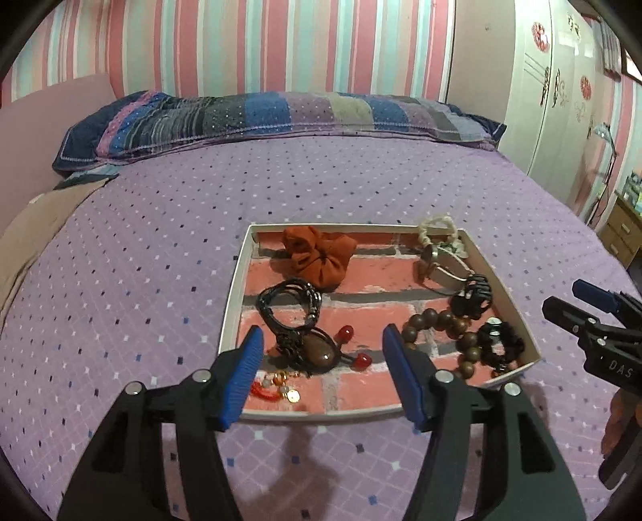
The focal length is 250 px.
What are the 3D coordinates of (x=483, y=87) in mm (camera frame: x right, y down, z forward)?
(964, -1042, 947)

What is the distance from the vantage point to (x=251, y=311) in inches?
10.26

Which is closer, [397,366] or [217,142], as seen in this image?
[397,366]

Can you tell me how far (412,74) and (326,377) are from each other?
5.837ft

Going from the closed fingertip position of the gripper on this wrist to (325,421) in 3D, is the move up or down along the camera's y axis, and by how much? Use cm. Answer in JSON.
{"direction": "down", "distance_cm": 9.8}

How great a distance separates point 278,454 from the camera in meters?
0.153

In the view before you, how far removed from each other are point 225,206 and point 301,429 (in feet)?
1.274

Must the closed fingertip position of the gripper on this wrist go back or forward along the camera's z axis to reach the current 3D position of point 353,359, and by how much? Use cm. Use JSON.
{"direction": "forward", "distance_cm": 9.0}

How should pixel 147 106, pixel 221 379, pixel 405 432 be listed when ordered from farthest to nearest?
1. pixel 147 106
2. pixel 405 432
3. pixel 221 379

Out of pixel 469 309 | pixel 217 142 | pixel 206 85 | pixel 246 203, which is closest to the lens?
pixel 469 309

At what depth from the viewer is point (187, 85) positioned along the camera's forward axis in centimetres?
102.5

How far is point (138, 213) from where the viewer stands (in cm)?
41.2

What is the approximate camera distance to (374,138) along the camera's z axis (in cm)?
83.5

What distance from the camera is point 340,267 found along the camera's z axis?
282mm

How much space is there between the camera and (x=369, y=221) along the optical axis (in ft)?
1.303

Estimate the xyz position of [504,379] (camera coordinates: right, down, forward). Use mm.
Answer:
(184, 118, 177)

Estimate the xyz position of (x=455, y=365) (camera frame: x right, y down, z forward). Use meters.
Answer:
(0.140, 0.107, 0.215)

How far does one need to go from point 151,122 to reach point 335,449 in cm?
115.7

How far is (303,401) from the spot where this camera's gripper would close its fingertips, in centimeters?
10.6

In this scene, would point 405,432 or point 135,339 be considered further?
point 135,339

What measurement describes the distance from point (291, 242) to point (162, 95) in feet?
4.651

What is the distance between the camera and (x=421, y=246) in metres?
0.351

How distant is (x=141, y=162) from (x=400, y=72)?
5.087 ft

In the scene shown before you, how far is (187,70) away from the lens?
96.0cm

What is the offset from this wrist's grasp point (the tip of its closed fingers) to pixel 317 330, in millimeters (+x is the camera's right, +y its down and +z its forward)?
(-3, 31, 105)

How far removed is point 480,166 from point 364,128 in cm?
47.5
